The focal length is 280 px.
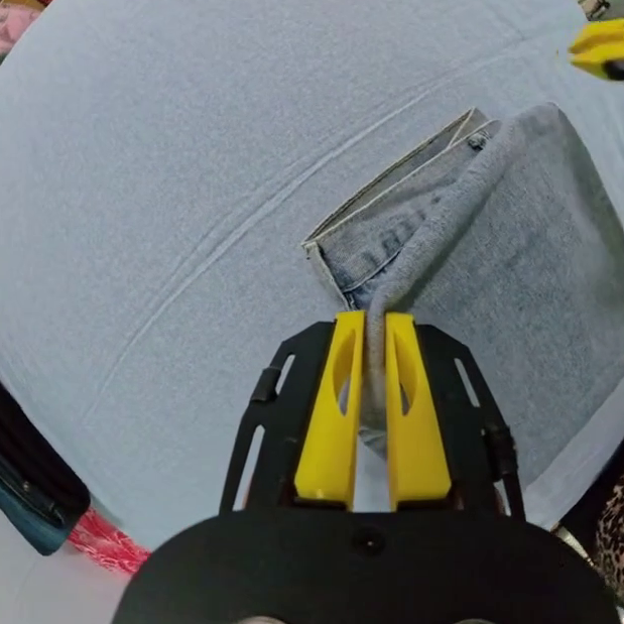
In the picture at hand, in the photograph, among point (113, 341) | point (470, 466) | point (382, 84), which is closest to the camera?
point (470, 466)

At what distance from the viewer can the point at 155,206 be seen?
20.6 centimetres

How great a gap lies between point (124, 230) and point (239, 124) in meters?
0.125

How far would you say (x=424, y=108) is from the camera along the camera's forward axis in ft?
0.592

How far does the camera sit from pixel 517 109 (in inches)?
7.15

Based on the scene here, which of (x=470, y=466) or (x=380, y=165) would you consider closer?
(x=470, y=466)

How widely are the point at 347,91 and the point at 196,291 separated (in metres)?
0.194

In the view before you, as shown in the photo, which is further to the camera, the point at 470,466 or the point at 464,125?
the point at 464,125

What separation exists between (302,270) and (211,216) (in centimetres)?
8.3

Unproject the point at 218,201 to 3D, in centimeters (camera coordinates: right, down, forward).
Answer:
(-7.3, -8.3, 20.6)

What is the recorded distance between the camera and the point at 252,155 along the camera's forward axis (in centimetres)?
19.9

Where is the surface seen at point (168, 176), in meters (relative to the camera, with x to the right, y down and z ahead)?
(-0.117, -0.105, 0.201)

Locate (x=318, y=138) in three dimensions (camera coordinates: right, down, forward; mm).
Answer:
(0, -131, 196)

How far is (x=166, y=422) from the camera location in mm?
269

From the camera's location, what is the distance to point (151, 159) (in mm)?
199

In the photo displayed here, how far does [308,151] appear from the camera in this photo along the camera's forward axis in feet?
0.651

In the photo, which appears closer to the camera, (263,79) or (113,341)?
(263,79)

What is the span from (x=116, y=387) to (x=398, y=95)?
376 mm

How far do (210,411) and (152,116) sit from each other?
0.870 feet

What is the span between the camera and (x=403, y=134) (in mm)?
188

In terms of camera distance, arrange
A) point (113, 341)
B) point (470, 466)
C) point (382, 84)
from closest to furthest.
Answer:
point (470, 466) → point (382, 84) → point (113, 341)

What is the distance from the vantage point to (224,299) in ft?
0.730

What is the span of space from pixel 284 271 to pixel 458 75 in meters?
0.235
